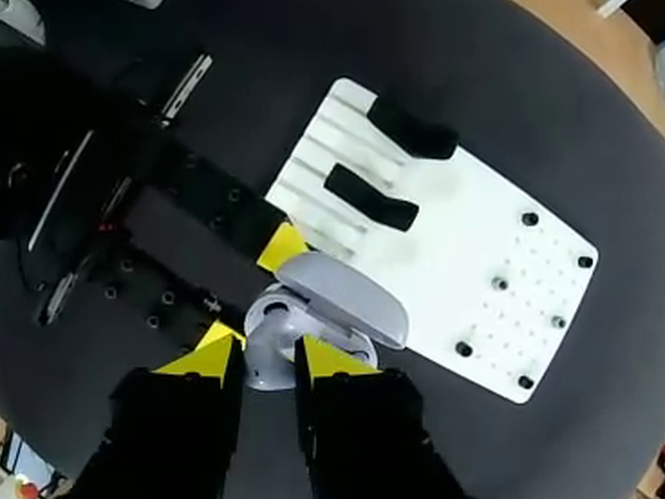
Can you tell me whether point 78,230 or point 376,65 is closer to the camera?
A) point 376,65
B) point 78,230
B) point 78,230
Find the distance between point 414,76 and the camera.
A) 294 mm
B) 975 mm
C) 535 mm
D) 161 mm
A) 294 mm
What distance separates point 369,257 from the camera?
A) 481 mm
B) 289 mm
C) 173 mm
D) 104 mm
B) 289 mm
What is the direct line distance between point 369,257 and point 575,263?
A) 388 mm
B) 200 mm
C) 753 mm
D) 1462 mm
B) 200 mm
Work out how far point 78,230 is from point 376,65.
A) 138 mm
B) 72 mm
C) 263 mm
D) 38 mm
C) 263 mm
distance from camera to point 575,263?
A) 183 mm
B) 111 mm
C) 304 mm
C) 304 mm
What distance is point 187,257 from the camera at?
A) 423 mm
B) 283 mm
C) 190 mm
B) 283 mm
